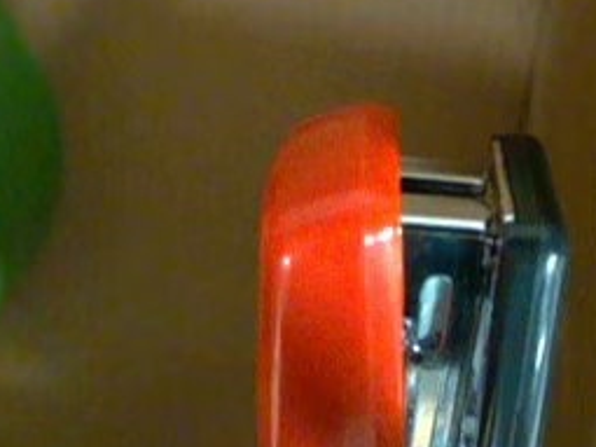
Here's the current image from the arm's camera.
**Question:** the depth at the spot at (365, 221)? Report lengths in metres. No need to be exact.
**Answer:** 0.06 metres

**Question:** Where along the depth axis is the spot at (503, 24), counting from the camera? Report lengths in metres. No need to be exact.
**Answer:** 0.15 metres

**Question:** Tell me how far into the scene the spot at (293, 359) sits, measured from the camera. Report lengths in metres. No need to be exact.
**Answer:** 0.06 metres

**Question:** How far off is the spot at (510, 94) from the spot at (398, 99)? Report lengths in metres. No need to be exact.
**Answer:** 0.02 metres

**Question:** What distance is the spot at (227, 436) from the camera at? Report lengths in metres. No need to be exact.
**Answer:** 0.18 metres

**Question:** how far away is the spot at (510, 94) from the camera in this shot
Report lengths in metres. No need to be exact.
**Answer:** 0.15 metres

